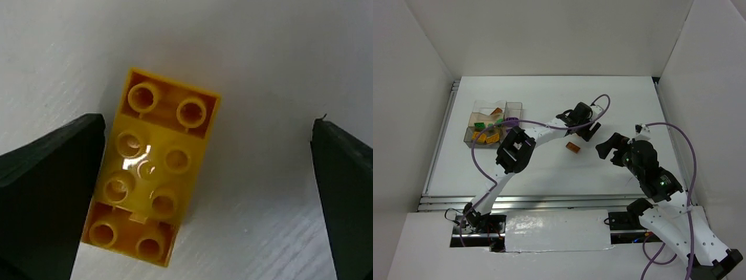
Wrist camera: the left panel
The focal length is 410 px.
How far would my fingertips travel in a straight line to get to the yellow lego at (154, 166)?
24 mm
